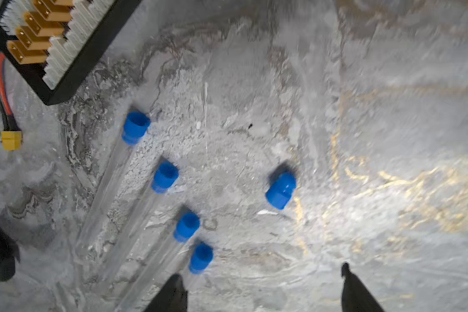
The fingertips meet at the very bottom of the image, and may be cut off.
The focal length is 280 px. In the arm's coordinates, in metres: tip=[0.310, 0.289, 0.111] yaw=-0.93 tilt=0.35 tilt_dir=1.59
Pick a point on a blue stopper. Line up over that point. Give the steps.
Blue stopper: pixel (281, 191)
Going straight down, the gripper lands at: (312, 173)
Error right in the image ~ -0.019 m
Error up in the image ~ -0.010 m
Image right, in the arm's axes = (cos(yaw), sin(yaw)) = (cos(-0.93), sin(-0.93)) = (0.598, -0.802)
Image up, in the arm's axes = (-sin(yaw), cos(yaw)) = (0.802, 0.598)
Move = error right * image right + error up * image up = -0.019 * (0.598, -0.802) + (-0.010) * (0.802, 0.598) = (-0.019, 0.009) m
Goal = tip + move = (0.310, 0.289) + (-0.019, 0.009) = (0.291, 0.298) m
Length of the move = sqrt((-0.019)**2 + 0.009**2) = 0.021 m
Already lined up (within 0.02 m)? 0.021 >= 0.02, so no
